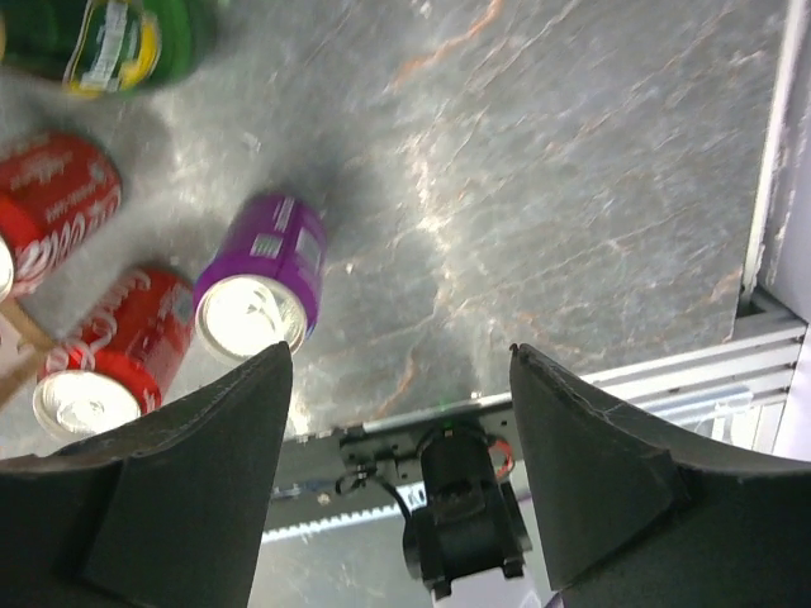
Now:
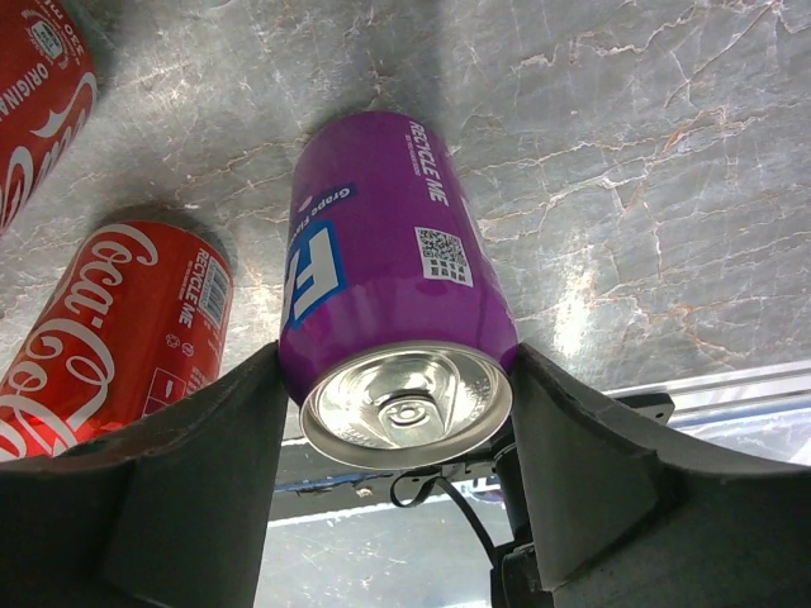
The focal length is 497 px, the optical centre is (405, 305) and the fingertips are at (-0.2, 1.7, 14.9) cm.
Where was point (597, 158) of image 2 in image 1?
[413, 212]
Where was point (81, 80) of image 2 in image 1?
[112, 190]
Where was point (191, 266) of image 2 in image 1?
[170, 291]
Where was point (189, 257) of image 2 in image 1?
[169, 286]
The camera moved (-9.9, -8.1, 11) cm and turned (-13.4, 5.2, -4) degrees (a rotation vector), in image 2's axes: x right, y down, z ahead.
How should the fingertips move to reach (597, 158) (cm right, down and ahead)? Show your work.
Same point in image 1: (413, 212)
Lens distortion: small
Without the rotation = (413, 212) rotated by (13.4, -5.2, 4) degrees = (378, 83)
Shift in x = 378 - 597 = -219 px
Pixels from centre = 378 - 405 = -27 px
Depth = (focal length * move right - pixels from centre * move ahead) / shift = (497 * (-9.9) - (-27) * 11) / (-219) = (-4920.3 - (-297)) / (-219) = -4623.3 / (-219) = 21.1 cm
Right of the camera = (x - centre x) * depth / focal length = (597 - 405) * 21.1 / 497 = 8.2 cm
Down from the camera = (y - centre y) * depth / focal length = (158 - 305) * 21.1 / 497 = -6.2 cm
Offset = (right, down, depth) - fingertips = (8.2, -6.2, 21.1) - (-0.2, 1.7, 14.9) = (8.4, -7.9, 6.2) cm
Between the fingers? no
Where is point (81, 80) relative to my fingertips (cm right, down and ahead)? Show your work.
Same point in image 1: (112, 190)
Lens distortion: small
Without the rotation = (112, 190) rotated by (13.4, -5.2, 4) degrees = (29, 19)
Shift in y = 19 - 80 = -61 px
Pixels from centre = 19 - 305 = -286 px
Depth = (focal length * move down - pixels from centre * move ahead) / shift = (497 * (-8.1) - (-286) * 11) / (-61) = (-4025.7 - (-3146)) / (-61) = -879.7 / (-61) = 14.4 cm
Right of the camera = (x - centre x) * depth / focal length = (81 - 405) * 14.4 / 497 = -9.4 cm
Down from the camera = (y - centre y) * depth / focal length = (80 - 305) * 14.4 / 497 = -6.5 cm
Offset = (right, down, depth) - fingertips = (-9.4, -6.5, 14.4) - (-0.2, 1.7, 14.9) = (-9.2, -8.2, -0.5) cm
Between the fingers? no
